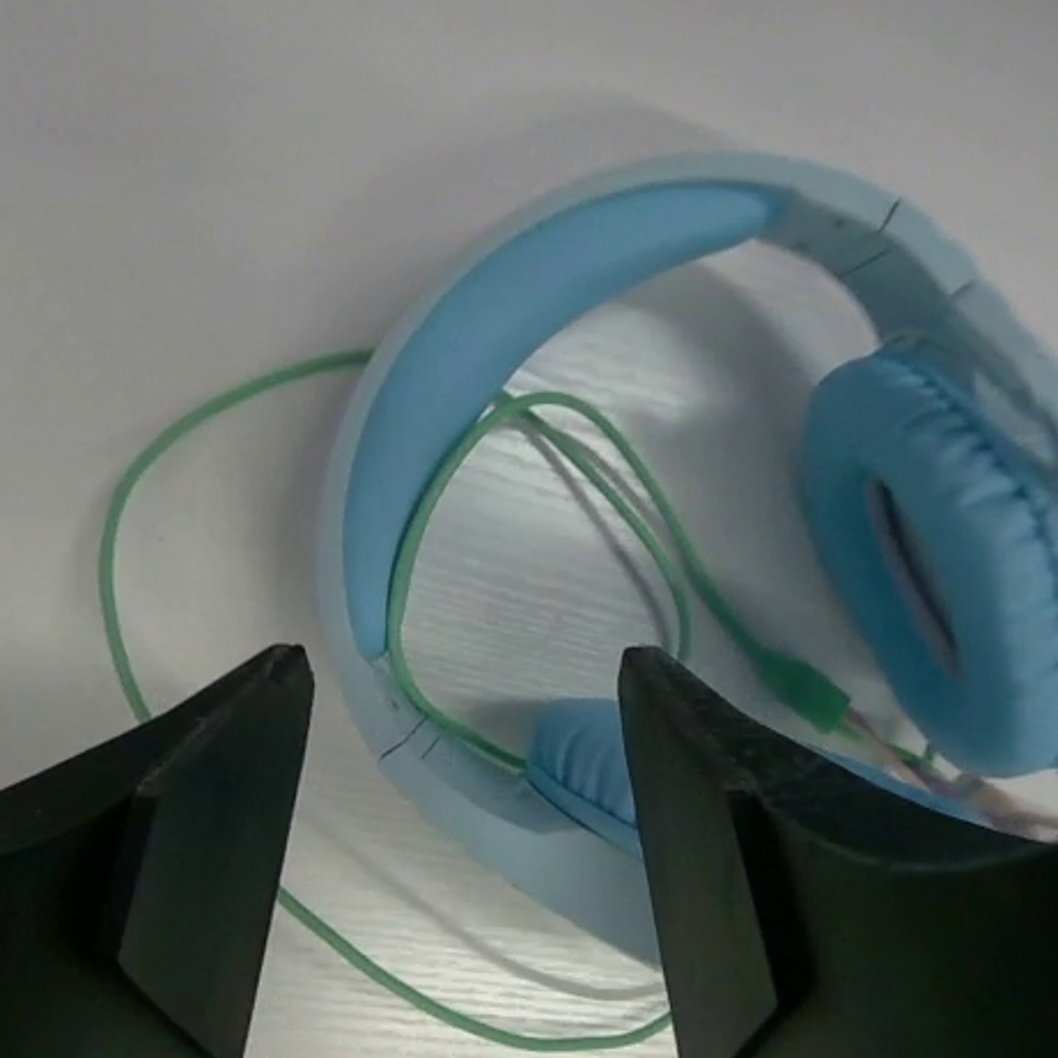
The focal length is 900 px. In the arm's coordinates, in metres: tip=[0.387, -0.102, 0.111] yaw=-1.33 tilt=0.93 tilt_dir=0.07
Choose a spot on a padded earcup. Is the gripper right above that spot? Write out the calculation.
Padded earcup: at (951, 549)
Going straight down, the gripper lands at: (404, 635)
Gap right in the image ≈ 0.117 m
Gap up in the image ≈ 0.020 m
Image right, in the arm's axes = (cos(yaw), sin(yaw)) = (cos(-1.33), sin(-1.33)) = (0.238, -0.971)
Image up, in the arm's axes = (-sin(yaw), cos(yaw)) = (0.971, 0.238)
Move = gap right · image right + gap up · image up = 0.117 · (0.238, -0.971) + 0.020 · (0.971, 0.238) = (0.047, -0.109) m
New position = tip + move = (0.387, -0.102) + (0.047, -0.109) = (0.434, -0.211) m
Distance to move = √(0.047² + (-0.109)²) = 0.119 m
Lined up (within 0.02 m)? 0.119 ≥ 0.02, so no
